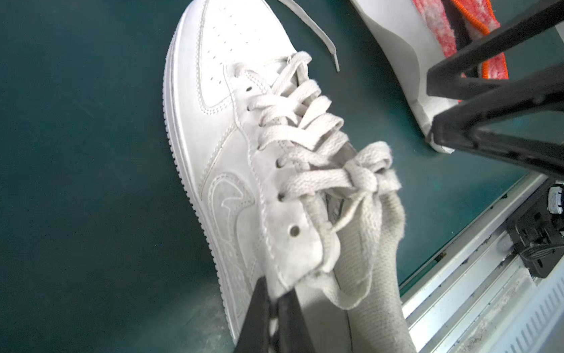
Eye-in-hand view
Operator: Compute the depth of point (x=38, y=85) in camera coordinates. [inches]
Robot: 6.0 in
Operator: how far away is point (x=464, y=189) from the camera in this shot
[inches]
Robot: 10.6 in
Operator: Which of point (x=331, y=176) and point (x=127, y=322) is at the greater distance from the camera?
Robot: point (x=127, y=322)
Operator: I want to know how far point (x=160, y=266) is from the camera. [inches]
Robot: 6.4 in
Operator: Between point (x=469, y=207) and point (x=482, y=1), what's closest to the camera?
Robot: point (x=469, y=207)
